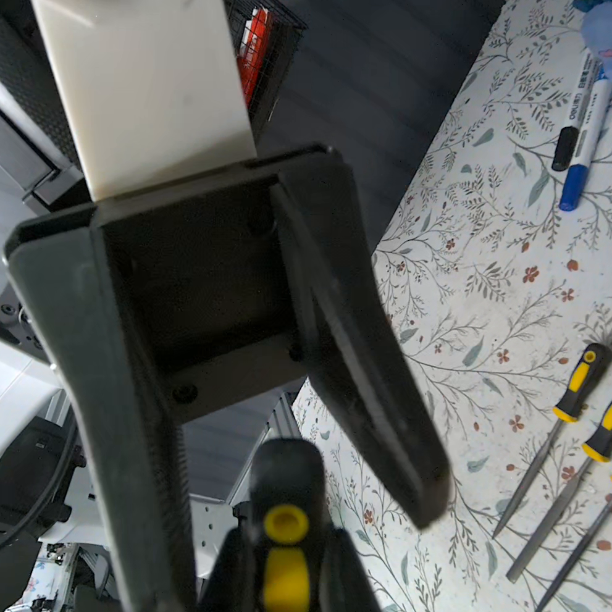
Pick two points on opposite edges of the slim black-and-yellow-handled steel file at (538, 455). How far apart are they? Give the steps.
Physical size ~ 17.3 cm
Endpoints: (492, 535), (603, 345)
Size in pixels = sqrt((603 - 492)**2 + (535 - 345)**2) = 220 px
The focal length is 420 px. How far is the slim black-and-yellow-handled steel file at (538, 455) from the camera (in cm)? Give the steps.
Distance = focal length * physical size / size in pixels = 420 * 17.3 / 220 = 33.0 cm
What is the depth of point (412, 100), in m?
0.653
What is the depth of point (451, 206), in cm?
54.6
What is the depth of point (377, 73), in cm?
62.7
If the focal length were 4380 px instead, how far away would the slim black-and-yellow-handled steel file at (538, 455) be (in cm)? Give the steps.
Distance = focal length * physical size / size in pixels = 4380 * 17.3 / 220 = 344.4 cm
